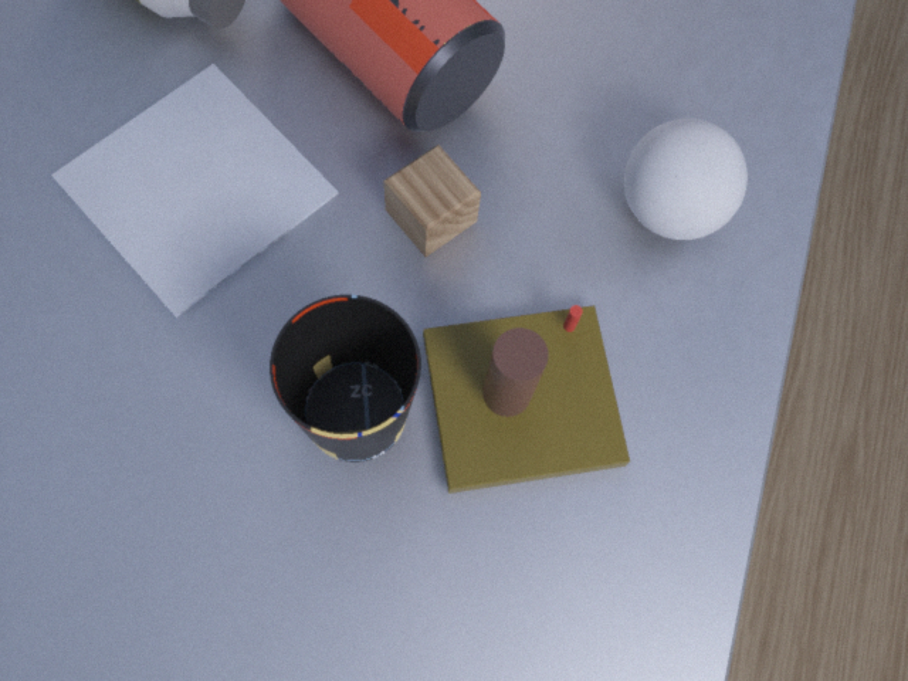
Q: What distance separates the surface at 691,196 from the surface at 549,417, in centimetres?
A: 11.7
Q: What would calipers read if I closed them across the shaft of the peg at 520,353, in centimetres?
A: 2.2
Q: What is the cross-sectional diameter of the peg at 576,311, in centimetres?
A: 0.6
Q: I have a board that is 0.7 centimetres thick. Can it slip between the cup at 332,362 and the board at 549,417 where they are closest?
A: yep
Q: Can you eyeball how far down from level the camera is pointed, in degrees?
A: 70
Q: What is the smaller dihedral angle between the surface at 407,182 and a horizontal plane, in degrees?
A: 0
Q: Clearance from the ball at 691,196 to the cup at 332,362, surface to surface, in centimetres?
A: 13.3
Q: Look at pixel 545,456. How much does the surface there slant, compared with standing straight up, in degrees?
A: 90
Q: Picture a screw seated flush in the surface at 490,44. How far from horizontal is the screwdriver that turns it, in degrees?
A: 0
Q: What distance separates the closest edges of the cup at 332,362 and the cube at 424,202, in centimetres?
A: 5.8
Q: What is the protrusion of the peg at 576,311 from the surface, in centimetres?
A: 1.9
